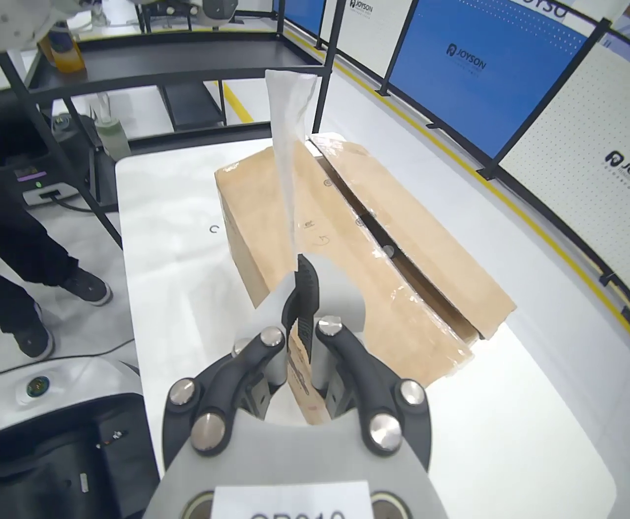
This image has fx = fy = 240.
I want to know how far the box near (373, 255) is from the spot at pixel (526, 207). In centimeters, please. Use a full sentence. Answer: The box near (373, 255) and the spot at pixel (526, 207) are 242.8 cm apart.
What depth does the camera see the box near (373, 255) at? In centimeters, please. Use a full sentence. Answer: Looking through the camera, the box near (373, 255) is about 23.5 cm away.
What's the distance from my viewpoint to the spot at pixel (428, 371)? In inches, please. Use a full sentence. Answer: The spot at pixel (428, 371) has a depth from the camera of 7.0 in.
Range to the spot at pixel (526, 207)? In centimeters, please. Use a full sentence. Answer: Looking through the camera, the spot at pixel (526, 207) is about 185.1 cm away.
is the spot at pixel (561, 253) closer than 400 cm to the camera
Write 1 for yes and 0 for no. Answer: 1
